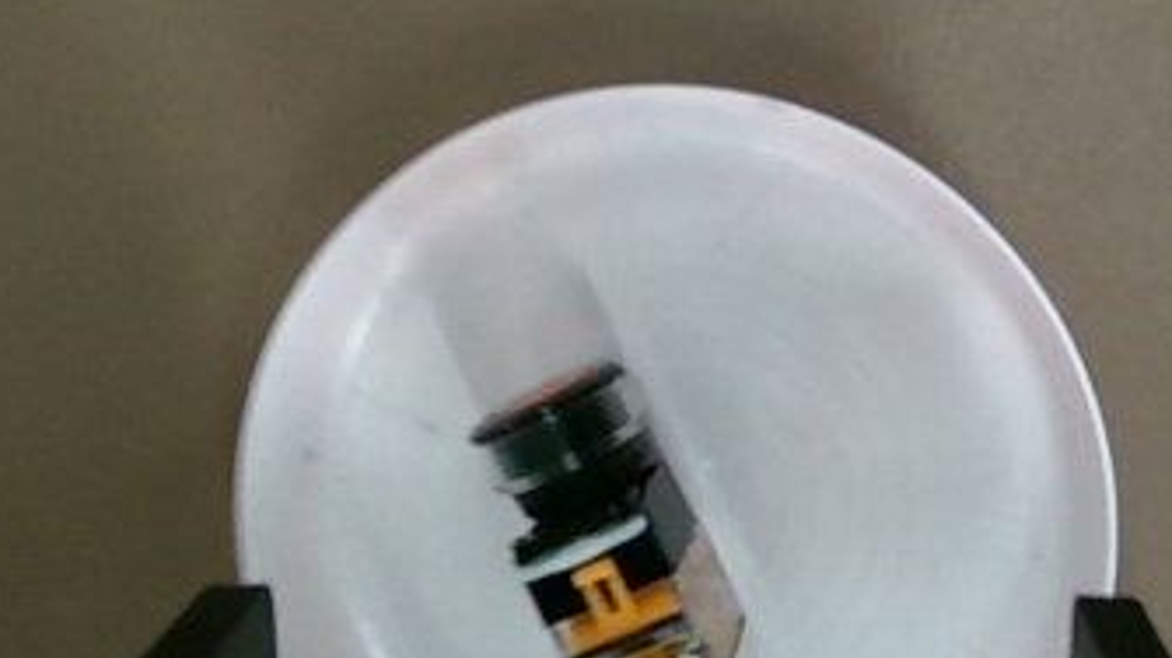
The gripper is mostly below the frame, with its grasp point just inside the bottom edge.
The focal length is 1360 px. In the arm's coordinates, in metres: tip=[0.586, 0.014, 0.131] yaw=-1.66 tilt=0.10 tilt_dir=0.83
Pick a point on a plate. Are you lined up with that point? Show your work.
Plate: at (855, 309)
Spot straight below the gripper: (766, 381)
Offset right in the picture ≈ 0.020 m
Offset up in the picture ≈ 0.016 m
Picture right, in the arm's axes = (cos(yaw), sin(yaw)) = (cos(-1.66), sin(-1.66)) = (-0.089, -0.996)
Picture up, in the arm's axes = (-sin(yaw), cos(yaw)) = (0.996, -0.089)
Move = offset right · picture right + offset up · picture up = 0.020 · (-0.089, -0.996) + 0.016 · (0.996, -0.089) = (0.014, -0.021) m
Goal = tip + move = (0.586, 0.014) + (0.014, -0.021) = (0.600, -0.007) m
Length of the move = √(0.014² + (-0.021)²) = 0.025 m
Lined up (within 0.02 m)? 0.025 ≥ 0.02, so no
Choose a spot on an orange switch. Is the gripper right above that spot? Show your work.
Orange switch: at (603, 561)
Spot straight below the gripper: (766, 381)
Offset right in the picture ≈ -0.029 m
Offset up in the picture ≈ -0.028 m
Picture right, in the arm's axes = (cos(yaw), sin(yaw)) = (cos(-1.66), sin(-1.66)) = (-0.089, -0.996)
Picture up, in the arm's axes = (-sin(yaw), cos(yaw)) = (0.996, -0.089)
Move = offset right · picture right + offset up · picture up = -0.029 · (-0.089, -0.996) + (-0.028) · (0.996, -0.089) = (-0.025, 0.031) m
Goal = tip + move = (0.586, 0.014) + (-0.025, 0.031) = (0.561, 0.045) m
Length of the move = √((-0.025)² + 0.031²) = 0.040 m
Lined up (within 0.02 m)? 0.040 ≥ 0.02, so no
